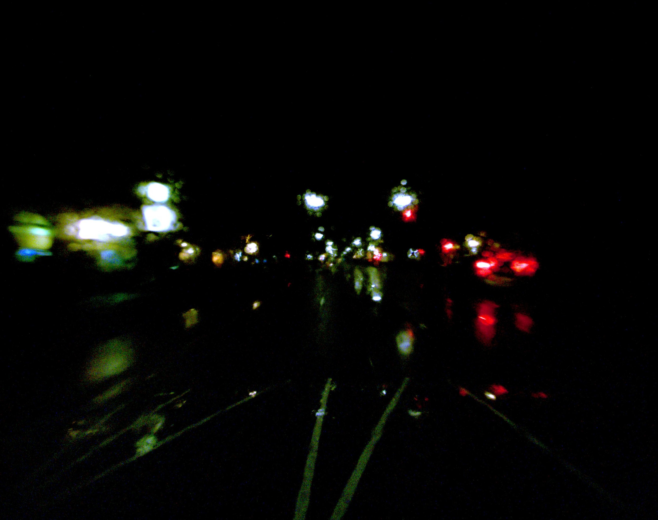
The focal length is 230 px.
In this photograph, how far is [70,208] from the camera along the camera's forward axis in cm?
1053

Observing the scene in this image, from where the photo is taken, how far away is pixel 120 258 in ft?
47.4

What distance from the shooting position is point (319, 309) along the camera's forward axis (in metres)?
8.08

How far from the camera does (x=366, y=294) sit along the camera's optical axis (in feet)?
36.2

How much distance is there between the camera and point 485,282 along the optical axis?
32.4 feet

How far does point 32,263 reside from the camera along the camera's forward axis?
358 inches

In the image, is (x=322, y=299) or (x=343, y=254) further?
(x=343, y=254)

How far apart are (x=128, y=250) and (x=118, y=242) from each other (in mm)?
1367

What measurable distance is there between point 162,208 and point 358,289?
396 inches

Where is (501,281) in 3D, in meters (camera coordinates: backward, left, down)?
(-9.57, -7.10, 0.78)

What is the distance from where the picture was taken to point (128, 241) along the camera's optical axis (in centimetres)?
1329

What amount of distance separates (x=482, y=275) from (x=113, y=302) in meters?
15.6

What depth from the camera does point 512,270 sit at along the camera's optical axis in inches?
374

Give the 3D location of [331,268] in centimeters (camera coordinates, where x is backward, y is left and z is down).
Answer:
(-3686, -16, 91)

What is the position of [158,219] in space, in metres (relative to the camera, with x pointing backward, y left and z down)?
(-10.12, 7.53, -1.90)

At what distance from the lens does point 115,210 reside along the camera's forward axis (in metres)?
11.8

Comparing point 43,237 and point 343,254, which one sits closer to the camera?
point 43,237

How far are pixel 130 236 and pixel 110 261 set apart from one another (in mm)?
2720

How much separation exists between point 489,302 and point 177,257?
19900mm

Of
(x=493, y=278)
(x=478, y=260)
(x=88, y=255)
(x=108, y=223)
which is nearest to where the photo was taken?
(x=493, y=278)

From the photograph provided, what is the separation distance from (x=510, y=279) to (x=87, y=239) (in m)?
19.0

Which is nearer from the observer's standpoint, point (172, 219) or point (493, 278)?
point (493, 278)

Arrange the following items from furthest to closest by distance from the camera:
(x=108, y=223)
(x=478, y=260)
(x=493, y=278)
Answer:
1. (x=108, y=223)
2. (x=478, y=260)
3. (x=493, y=278)
